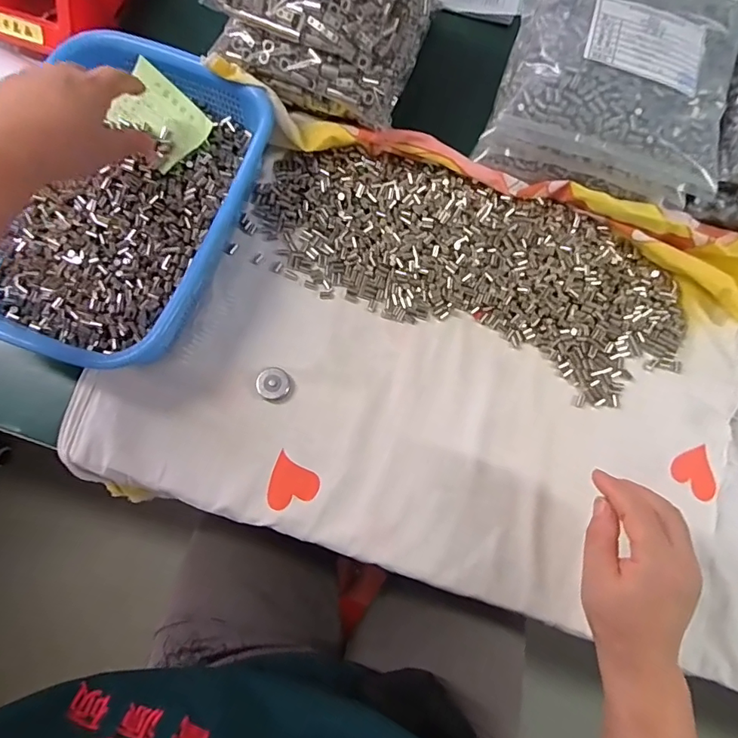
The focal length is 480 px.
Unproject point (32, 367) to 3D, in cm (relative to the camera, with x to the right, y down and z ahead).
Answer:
(-31.1, -0.1, 44.5)

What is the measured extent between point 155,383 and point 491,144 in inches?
15.00

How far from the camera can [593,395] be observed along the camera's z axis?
0.439 m

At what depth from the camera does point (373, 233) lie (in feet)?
1.510

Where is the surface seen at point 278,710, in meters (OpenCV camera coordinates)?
(-0.053, 0.201, 0.283)

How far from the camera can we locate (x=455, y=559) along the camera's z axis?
0.399m

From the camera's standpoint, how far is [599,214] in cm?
45.7

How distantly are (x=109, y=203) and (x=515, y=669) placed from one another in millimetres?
649

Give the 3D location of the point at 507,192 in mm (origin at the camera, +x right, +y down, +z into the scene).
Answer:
(132, -169, 459)

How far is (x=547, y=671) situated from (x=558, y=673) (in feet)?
0.039

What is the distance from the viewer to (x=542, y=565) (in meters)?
0.399

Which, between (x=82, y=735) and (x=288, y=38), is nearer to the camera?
(x=82, y=735)

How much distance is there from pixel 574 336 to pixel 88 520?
3.948 ft

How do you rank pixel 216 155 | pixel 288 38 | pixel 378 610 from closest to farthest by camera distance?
pixel 288 38 → pixel 216 155 → pixel 378 610

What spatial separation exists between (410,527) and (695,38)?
48.0 centimetres

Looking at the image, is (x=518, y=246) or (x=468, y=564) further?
(x=518, y=246)

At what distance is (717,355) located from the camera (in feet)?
1.459

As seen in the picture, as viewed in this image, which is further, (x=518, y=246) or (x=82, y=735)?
(x=518, y=246)

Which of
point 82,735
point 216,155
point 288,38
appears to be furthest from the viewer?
point 216,155

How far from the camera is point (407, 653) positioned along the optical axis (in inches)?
22.69

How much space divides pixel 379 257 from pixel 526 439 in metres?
0.215

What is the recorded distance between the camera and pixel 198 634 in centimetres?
49.6

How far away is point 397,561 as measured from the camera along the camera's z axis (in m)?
0.398
